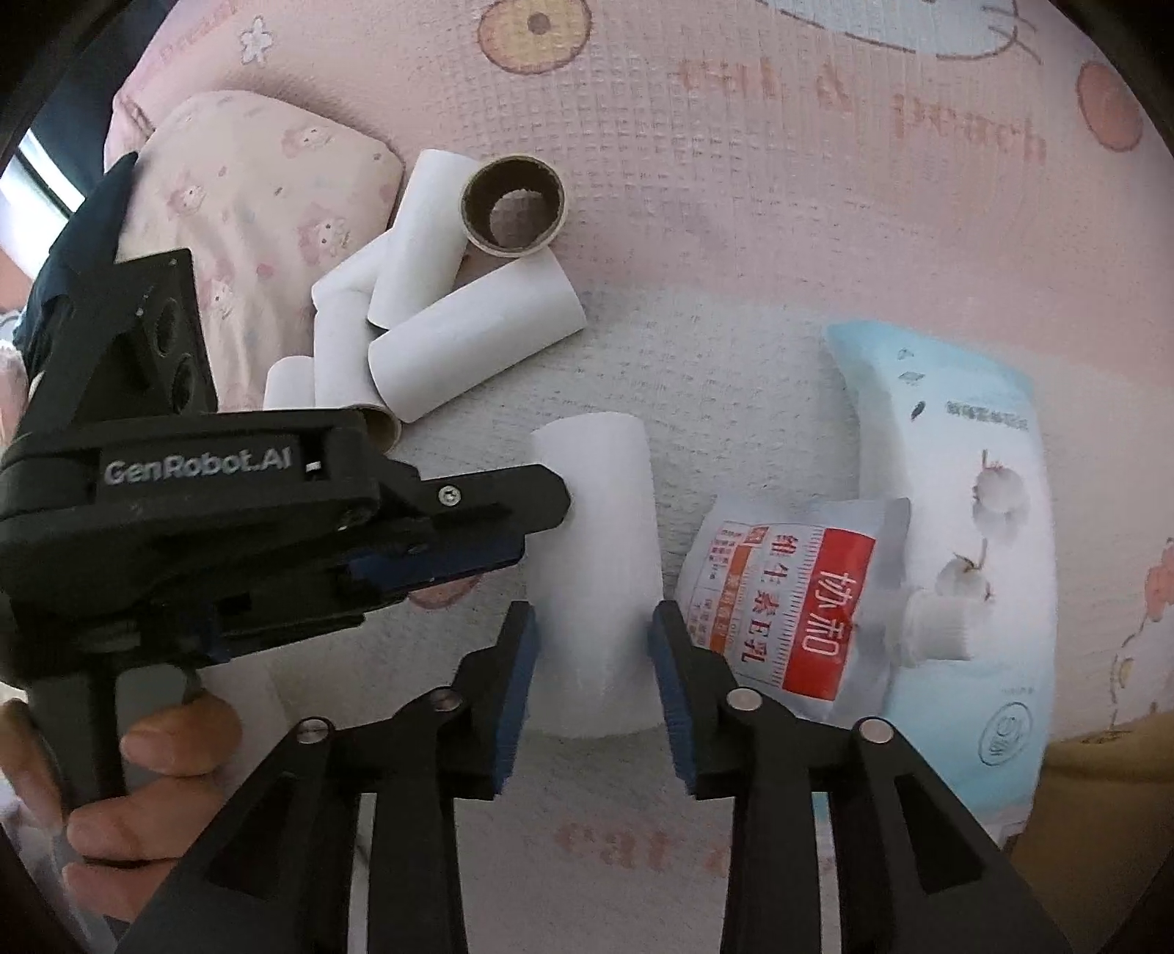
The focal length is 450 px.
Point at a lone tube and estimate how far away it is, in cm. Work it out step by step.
Position in the image: (594, 557)
Endpoints: (523, 576), (662, 575)
Apparent size = sqrt((662 - 523)^2 + (576 - 575)^2) = 139 px
True size ≈ 4.1 cm
Distance = focal length * true size / apparent size = 450 * 4.1 / 139 = 13.3 cm
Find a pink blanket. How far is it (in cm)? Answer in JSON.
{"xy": [734, 219], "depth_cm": 19.5}
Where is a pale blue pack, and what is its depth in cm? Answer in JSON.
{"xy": [976, 470], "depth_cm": 10.1}
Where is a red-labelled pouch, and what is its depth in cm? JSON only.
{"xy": [793, 601], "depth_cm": 11.7}
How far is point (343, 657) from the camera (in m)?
0.185
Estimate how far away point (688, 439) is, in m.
0.177
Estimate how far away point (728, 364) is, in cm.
18.4
